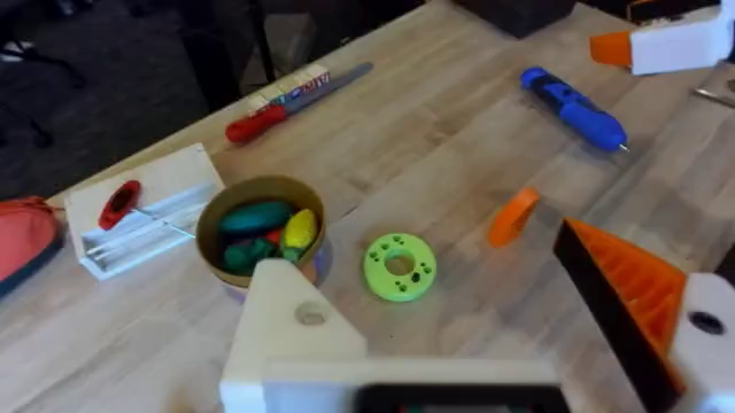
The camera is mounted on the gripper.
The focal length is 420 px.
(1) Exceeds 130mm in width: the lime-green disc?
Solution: no
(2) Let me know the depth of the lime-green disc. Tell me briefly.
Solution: About 495mm.
